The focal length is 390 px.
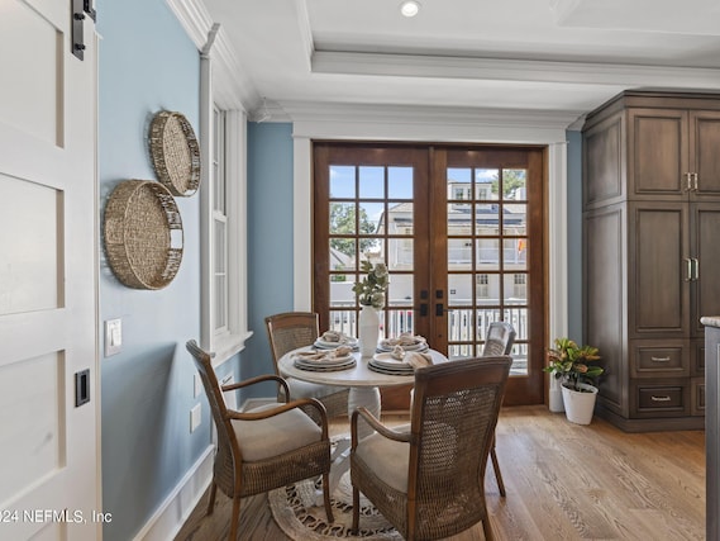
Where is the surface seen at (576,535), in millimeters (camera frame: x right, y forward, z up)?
(1016, 1802, -1240)

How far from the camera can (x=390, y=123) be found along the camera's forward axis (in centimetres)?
323

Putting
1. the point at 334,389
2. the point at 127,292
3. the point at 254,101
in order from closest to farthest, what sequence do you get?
the point at 127,292
the point at 334,389
the point at 254,101

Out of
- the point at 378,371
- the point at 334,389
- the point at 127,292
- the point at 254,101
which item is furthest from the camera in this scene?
the point at 254,101

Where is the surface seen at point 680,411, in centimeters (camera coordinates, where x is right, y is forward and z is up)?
(245, 291, -108)

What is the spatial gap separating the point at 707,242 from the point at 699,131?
0.85 metres

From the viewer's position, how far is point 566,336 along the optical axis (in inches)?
130

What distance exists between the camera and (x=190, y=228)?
7.00 ft

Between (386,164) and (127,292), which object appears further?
(386,164)

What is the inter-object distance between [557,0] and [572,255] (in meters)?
1.98

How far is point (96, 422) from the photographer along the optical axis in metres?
1.23

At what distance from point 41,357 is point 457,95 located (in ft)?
9.72

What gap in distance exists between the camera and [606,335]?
308 cm

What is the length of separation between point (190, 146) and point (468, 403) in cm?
177

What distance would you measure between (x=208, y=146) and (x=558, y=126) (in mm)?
2785

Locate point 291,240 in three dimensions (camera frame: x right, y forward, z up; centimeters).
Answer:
(-55, 325, 25)

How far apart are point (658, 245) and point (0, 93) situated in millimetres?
3625

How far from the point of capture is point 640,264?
113 inches

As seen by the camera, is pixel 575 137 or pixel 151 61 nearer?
pixel 151 61

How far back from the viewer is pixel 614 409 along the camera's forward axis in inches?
118

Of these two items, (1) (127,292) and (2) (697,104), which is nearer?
(1) (127,292)

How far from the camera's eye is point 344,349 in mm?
2115

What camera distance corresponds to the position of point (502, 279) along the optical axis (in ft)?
11.2
